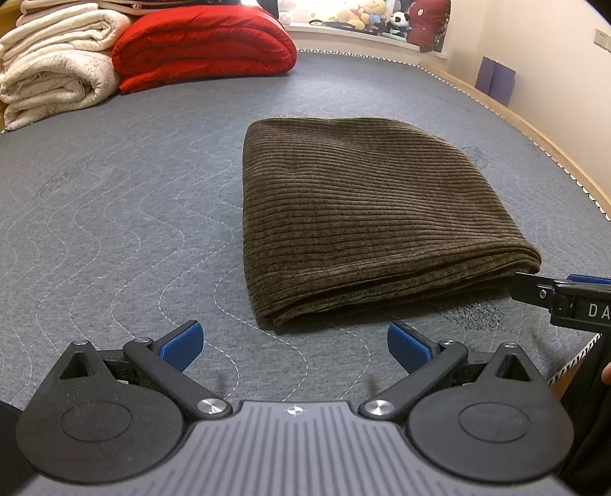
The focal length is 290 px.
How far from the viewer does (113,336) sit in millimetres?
254

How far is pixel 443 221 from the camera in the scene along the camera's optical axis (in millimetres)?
266

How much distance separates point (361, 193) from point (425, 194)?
81 mm

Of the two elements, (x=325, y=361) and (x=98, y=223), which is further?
(x=98, y=223)

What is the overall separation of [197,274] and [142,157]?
334mm

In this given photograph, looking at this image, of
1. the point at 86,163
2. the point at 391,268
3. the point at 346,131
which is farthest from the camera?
the point at 86,163

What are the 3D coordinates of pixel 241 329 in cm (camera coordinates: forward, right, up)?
(27.5, -5.6, -7.3)

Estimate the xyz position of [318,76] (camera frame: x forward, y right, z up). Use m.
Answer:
(0.884, 0.070, 0.638)

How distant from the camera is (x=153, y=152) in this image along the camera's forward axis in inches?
19.57

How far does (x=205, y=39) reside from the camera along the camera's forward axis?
64.2 centimetres

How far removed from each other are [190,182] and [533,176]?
0.880m

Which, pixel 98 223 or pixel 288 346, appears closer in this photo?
pixel 288 346

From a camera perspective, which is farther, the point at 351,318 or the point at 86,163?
the point at 86,163

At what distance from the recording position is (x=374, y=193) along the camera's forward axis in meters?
0.285

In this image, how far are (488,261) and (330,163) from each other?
0.194 meters

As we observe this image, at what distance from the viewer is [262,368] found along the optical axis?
0.813 ft

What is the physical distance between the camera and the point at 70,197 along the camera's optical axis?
403 mm

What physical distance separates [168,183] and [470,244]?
0.433 meters

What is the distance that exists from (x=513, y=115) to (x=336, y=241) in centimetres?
114.5

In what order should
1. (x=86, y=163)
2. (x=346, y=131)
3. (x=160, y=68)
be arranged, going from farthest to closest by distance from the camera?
1. (x=160, y=68)
2. (x=86, y=163)
3. (x=346, y=131)

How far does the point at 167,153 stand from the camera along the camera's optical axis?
49.3cm

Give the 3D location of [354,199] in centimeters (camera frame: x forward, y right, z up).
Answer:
(27.2, 5.4, 5.4)

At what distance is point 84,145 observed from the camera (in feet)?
1.756
